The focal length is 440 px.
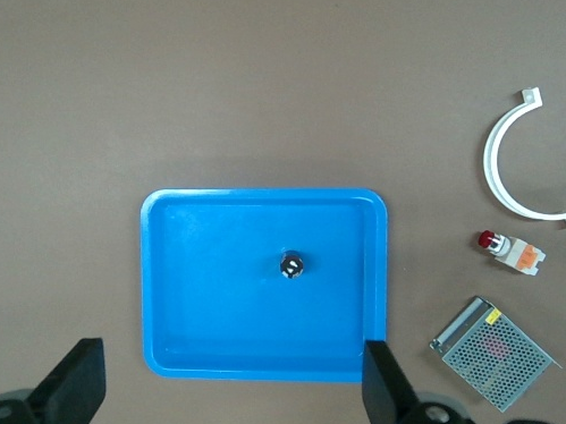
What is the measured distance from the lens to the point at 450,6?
60.2 centimetres

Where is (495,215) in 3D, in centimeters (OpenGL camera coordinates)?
(29.3, -0.5, -62.2)

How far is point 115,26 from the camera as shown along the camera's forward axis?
23.82 inches

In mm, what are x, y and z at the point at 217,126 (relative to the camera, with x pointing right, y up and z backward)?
(-93, 121, -615)

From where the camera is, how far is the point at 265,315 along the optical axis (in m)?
0.631

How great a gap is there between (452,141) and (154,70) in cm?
42.7

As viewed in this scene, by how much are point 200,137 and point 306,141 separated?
5.92 inches

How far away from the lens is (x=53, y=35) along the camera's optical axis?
0.606m

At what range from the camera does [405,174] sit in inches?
24.35

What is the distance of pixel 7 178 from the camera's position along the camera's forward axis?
0.620 metres

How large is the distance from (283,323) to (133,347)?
222mm

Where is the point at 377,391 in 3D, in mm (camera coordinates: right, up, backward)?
(28, -54, -134)

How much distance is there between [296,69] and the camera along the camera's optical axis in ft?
1.998

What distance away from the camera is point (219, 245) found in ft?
2.048

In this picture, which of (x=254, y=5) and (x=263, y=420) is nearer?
(x=254, y=5)

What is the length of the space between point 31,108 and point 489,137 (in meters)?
0.646

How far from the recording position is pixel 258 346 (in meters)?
0.634

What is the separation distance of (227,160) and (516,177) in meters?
0.401

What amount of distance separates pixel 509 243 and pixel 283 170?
318 millimetres
